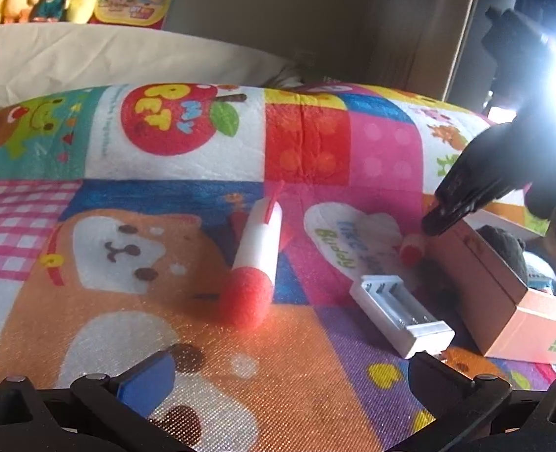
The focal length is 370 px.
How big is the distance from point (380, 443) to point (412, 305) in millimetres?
137

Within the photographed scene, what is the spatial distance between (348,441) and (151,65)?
39.20 inches

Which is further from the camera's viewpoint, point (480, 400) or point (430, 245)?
point (430, 245)

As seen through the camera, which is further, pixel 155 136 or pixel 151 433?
pixel 155 136

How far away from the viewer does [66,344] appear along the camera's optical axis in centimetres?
16.3

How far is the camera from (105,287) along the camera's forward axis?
0.706 ft

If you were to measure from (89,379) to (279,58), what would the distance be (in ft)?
3.369

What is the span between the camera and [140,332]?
0.624 feet

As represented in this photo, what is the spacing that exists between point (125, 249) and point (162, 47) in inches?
33.18

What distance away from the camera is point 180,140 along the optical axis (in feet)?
1.277

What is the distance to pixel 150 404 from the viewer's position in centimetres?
10.5

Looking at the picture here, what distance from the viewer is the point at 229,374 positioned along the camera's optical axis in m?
0.180

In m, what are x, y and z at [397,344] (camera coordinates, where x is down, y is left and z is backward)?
(0.079, -0.081, -0.232)

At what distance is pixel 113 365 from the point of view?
16.2 centimetres

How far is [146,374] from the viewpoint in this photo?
0.106 meters

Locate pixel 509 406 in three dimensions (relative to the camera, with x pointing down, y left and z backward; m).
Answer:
(0.047, -0.062, -0.075)

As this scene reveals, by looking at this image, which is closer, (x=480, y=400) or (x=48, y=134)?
(x=480, y=400)

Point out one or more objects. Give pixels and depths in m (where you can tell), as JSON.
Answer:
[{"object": "red-and-white foam rocket", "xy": [255, 263], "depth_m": 0.235}, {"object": "pink box", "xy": [534, 324], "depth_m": 0.236}, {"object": "toy", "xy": [412, 250], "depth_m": 0.367}, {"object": "black plush", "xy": [505, 250]}, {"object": "white battery charger", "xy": [402, 322], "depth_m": 0.242}]
